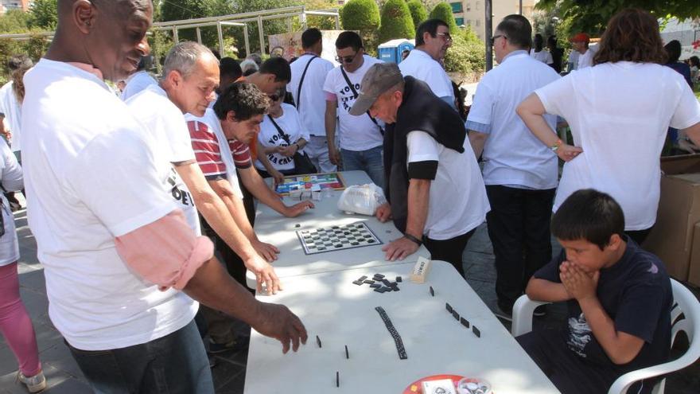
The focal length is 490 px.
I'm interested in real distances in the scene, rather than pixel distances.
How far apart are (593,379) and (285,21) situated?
2916 centimetres

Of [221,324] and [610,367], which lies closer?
[610,367]

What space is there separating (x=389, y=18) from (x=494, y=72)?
2293 cm

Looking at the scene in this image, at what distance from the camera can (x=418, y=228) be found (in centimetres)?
226

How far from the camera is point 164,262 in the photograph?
1.03m

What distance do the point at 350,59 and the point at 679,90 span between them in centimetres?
267

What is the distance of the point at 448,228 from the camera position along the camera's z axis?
2514mm

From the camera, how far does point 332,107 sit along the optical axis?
4.50 m

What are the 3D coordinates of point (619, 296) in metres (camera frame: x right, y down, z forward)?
(0.89, 0.33, 1.63)

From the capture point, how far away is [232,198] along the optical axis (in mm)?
2395

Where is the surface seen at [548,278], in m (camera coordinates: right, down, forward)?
(0.78, 0.32, 1.95)

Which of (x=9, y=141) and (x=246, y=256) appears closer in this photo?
(x=246, y=256)

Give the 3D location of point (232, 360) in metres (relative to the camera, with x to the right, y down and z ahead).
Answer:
(-0.69, 0.97, 2.91)

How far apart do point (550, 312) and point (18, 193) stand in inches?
282

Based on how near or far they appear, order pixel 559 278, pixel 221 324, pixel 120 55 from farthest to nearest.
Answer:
pixel 221 324, pixel 559 278, pixel 120 55

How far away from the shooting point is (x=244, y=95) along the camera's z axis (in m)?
2.59

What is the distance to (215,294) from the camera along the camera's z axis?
1187mm

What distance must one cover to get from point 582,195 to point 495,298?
1.89 m

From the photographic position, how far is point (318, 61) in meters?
4.86

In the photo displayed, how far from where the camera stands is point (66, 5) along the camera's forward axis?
104 centimetres

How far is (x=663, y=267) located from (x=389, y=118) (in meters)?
1.31

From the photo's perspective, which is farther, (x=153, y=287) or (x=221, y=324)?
(x=221, y=324)

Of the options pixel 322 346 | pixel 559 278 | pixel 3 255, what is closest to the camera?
pixel 322 346
